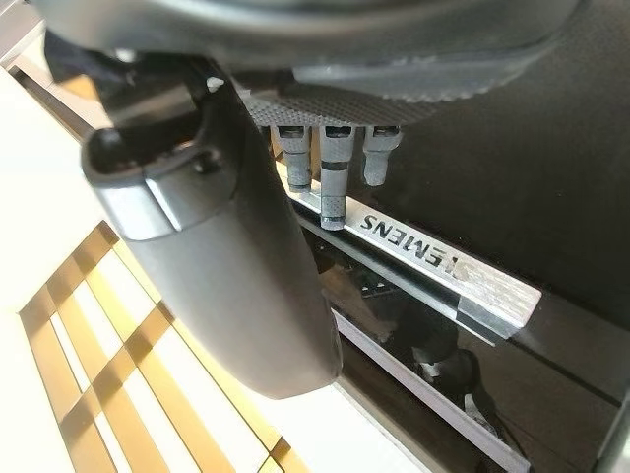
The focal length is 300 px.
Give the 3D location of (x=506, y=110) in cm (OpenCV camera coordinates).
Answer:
(11.8, -8.3, 18.4)

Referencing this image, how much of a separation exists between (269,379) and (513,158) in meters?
0.191

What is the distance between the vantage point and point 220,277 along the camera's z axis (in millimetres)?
66

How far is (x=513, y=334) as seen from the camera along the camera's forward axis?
0.480ft

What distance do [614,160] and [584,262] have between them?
0.057 metres

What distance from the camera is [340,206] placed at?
15.3 cm

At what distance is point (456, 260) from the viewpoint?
0.151 metres

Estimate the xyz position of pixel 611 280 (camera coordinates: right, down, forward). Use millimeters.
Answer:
(158, 18, 158)

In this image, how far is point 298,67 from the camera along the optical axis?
0.053 m

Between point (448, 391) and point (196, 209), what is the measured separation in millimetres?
145

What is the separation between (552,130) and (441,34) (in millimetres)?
179

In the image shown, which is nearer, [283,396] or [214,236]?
[214,236]

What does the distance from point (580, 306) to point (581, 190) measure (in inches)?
2.59

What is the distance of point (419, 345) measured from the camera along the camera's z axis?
0.501 feet

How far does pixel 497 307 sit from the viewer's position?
0.432 feet

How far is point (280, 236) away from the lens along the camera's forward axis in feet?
0.240

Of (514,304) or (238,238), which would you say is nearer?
(238,238)

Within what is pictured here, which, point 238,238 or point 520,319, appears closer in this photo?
point 238,238

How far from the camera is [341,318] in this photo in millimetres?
156

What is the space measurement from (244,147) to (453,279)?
12.1 centimetres

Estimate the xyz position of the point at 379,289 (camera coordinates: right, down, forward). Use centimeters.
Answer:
(3.6, 2.4, 16.6)

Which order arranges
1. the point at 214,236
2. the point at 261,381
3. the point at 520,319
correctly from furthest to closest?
the point at 520,319, the point at 261,381, the point at 214,236

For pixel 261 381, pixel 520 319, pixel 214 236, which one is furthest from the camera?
pixel 520 319
